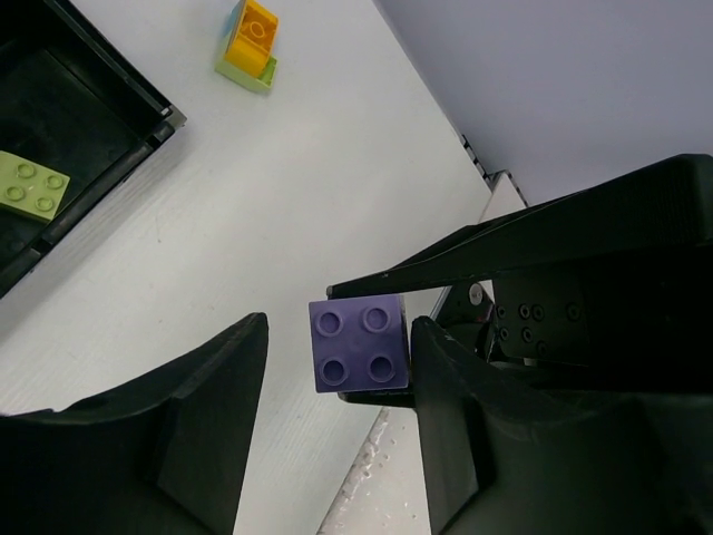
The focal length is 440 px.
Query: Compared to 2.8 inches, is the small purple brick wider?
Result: no
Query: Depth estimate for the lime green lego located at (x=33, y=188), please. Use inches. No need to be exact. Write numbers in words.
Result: eleven inches
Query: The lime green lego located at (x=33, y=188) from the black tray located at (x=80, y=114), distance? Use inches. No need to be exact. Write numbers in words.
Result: three inches
